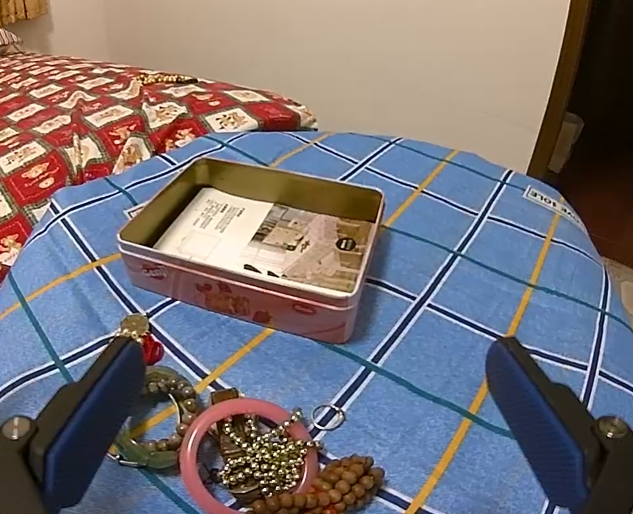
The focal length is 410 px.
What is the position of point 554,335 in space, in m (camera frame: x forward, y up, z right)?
(0.294, -0.069, 0.196)

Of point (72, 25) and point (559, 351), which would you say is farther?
point (72, 25)

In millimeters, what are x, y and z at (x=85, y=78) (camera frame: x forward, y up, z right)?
(821, 429, -573)

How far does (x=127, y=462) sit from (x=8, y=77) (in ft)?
4.201

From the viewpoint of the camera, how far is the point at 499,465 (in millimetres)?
216

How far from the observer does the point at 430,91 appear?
1345 mm

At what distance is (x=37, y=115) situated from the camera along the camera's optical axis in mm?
651

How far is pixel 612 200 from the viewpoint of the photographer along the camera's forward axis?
1894 mm

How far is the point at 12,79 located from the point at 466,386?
1.340 metres

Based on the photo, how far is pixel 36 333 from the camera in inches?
10.28

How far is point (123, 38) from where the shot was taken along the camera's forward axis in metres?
1.957

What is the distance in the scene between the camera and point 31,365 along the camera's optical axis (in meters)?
0.239

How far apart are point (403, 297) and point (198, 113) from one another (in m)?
0.466

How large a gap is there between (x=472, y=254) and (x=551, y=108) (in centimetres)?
112.1

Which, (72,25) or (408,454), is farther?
(72,25)

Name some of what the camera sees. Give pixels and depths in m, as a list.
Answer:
- open tin (244, 295): 0.290 m

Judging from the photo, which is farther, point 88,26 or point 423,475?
point 88,26

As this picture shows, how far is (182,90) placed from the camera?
706 millimetres
